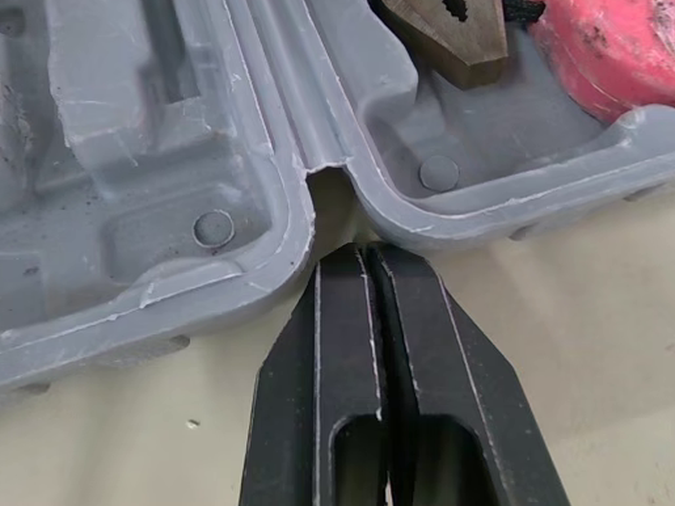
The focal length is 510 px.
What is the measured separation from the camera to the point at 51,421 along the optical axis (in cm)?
9.3

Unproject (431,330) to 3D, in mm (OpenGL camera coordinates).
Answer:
(12, -10, -68)

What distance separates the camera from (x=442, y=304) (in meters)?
0.074

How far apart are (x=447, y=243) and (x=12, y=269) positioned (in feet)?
0.257

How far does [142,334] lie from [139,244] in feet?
0.091

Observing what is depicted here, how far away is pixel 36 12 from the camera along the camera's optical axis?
0.112 m

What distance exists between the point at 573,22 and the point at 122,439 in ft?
0.384

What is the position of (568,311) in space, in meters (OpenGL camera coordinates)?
(0.045, -0.011, -0.103)

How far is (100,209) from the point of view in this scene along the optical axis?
96 millimetres

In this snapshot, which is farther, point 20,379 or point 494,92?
point 494,92

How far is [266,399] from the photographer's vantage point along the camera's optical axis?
6.2cm

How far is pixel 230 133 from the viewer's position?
94mm

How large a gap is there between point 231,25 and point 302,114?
0.082ft

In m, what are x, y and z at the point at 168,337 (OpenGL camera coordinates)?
(-0.025, -0.012, -0.074)

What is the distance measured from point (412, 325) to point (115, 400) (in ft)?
0.196

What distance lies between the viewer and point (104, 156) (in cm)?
9.3

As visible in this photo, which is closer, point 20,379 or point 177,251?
point 20,379

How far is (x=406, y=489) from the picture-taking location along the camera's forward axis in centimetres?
6.3

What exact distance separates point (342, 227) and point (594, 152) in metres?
0.045

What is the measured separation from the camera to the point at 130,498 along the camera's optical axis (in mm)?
89
